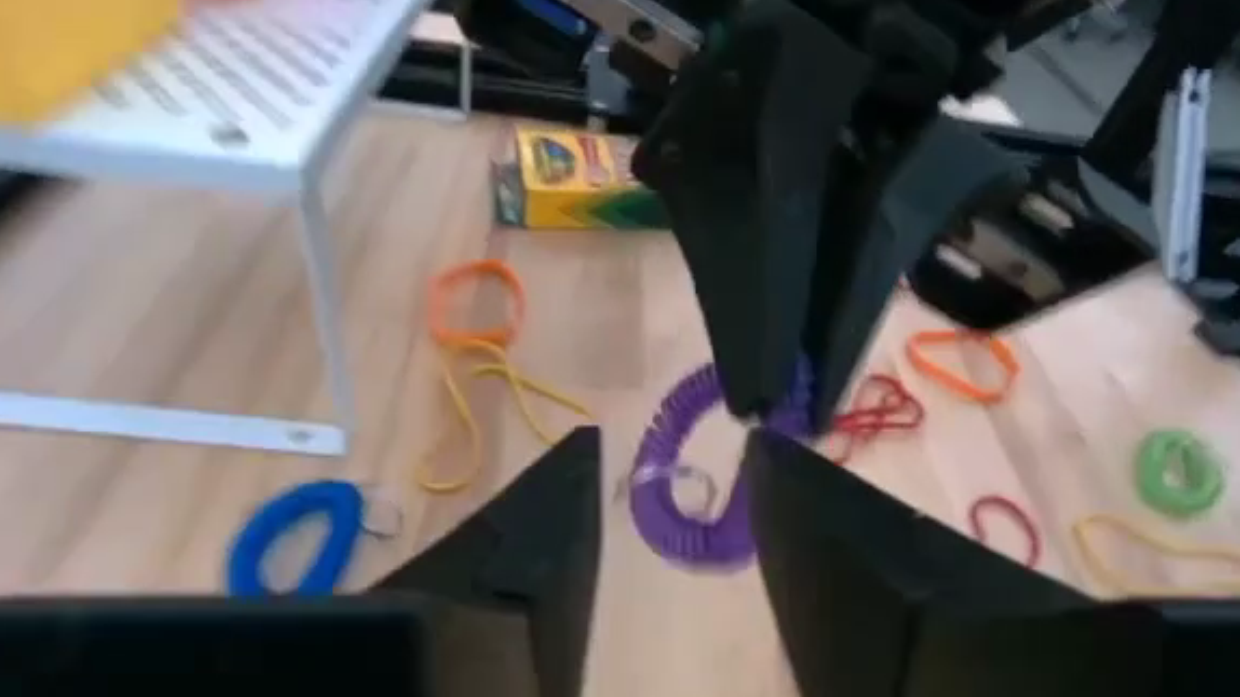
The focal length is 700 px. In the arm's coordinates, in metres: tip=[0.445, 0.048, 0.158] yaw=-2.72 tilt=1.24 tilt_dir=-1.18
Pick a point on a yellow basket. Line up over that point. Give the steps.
Yellow basket: at (39, 16)
Spot straight below the gripper: below the image
Offset right in the image ≈ -0.160 m
Offset up in the image ≈ 0.117 m
Image right, in the arm's axes = (cos(yaw), sin(yaw)) = (cos(-2.72), sin(-2.72)) = (-0.912, -0.409)
Image up, in the arm's axes = (-sin(yaw), cos(yaw)) = (0.409, -0.912)
Move = offset right × image right + offset up × image up = -0.160 × (-0.912, -0.409) + 0.117 × (0.409, -0.912) = (0.194, -0.041) m
Target = tip + move = (0.445, 0.048) + (0.194, -0.041) = (0.639, 0.007) m
Length of the move = √(0.194² + (-0.041)²) = 0.198 m
Lined up before the move (within 0.02 m)? 0.198 ≥ 0.02, so no
